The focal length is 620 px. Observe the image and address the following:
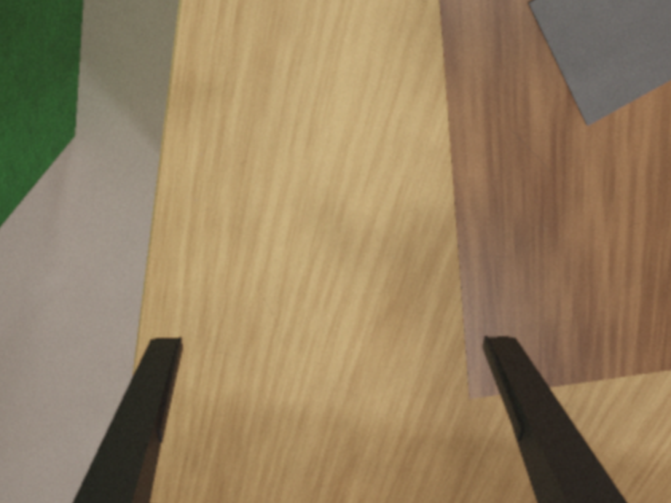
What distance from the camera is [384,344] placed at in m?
0.474

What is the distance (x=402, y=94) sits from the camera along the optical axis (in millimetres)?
372

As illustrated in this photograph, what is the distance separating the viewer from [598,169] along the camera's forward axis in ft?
1.341

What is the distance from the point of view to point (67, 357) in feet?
4.619

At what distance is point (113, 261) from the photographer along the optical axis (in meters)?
1.283

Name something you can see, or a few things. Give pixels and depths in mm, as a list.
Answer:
- tile (631,19): 355 mm

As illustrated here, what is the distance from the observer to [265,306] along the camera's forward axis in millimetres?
448

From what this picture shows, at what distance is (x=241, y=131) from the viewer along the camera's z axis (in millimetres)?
376

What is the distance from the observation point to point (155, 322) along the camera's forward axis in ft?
1.472
